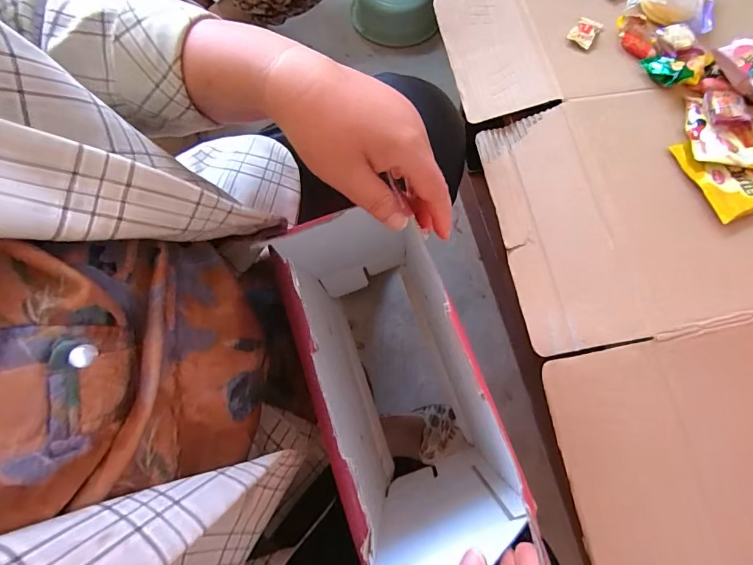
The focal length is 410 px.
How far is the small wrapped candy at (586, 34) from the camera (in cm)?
54.4
